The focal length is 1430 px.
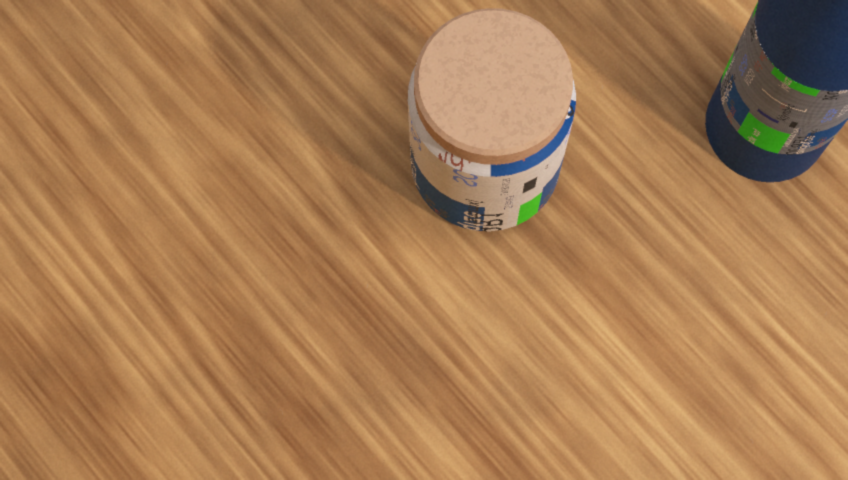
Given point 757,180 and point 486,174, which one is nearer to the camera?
point 486,174

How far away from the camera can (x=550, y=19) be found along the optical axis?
0.719m

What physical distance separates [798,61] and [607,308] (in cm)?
16.1

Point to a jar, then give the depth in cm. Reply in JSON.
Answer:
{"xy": [489, 118], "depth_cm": 59.2}

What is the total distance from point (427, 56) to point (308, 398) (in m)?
0.174

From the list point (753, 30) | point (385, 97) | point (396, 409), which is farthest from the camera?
point (385, 97)

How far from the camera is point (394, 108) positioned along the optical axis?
706 mm

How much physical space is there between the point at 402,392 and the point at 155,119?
7.24 inches

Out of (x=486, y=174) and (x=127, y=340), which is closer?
(x=486, y=174)

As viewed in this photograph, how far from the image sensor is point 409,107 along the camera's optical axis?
614mm

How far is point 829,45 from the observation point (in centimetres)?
55.4

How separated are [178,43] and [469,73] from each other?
189mm

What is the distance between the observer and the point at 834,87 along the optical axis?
580mm

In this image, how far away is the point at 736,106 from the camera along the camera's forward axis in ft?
2.113

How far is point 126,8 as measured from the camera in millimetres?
723

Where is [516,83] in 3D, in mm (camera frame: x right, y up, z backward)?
(39, 65, -596)

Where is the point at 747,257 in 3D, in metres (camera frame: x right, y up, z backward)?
(0.155, -0.008, -0.683)

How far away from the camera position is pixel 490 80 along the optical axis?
1.957ft
